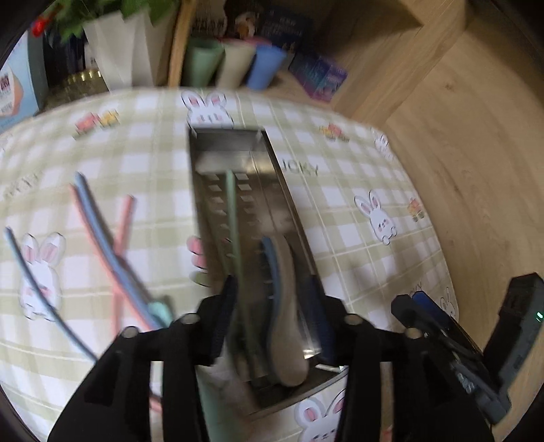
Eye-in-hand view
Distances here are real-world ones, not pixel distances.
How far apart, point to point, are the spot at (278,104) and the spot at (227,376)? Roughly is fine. 0.43 m
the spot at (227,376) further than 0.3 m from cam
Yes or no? no
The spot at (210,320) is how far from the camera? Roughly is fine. 0.08 m
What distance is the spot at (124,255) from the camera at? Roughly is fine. 0.16 m
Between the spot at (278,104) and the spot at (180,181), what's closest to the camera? the spot at (180,181)
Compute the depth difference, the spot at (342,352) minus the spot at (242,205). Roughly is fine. -0.17 m
